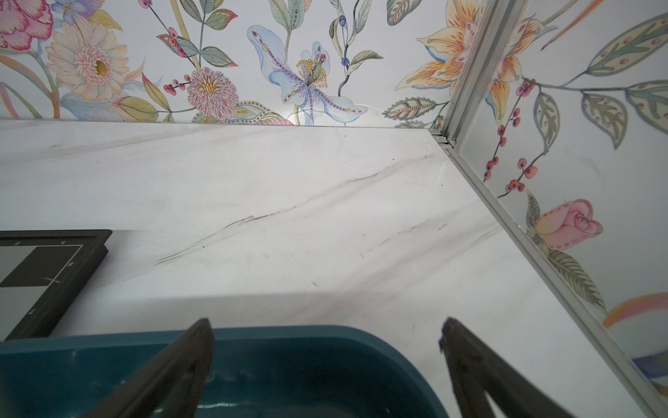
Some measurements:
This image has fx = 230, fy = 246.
Input: Which side would I find the dark blue tray located at x=295, y=372 on relative to my fingers, left or right?
1) right 2) left
Output: 2
Input: Looking through the gripper camera, what's the vertical distance between the gripper's aim line and the dark blue tray located at x=295, y=372?
1) 57 mm down 2) 57 mm up
Output: 1
Input: So how far away from us is the dark blue tray located at x=295, y=372 in this picture?
1) 66 mm 2) 135 mm
Output: 2
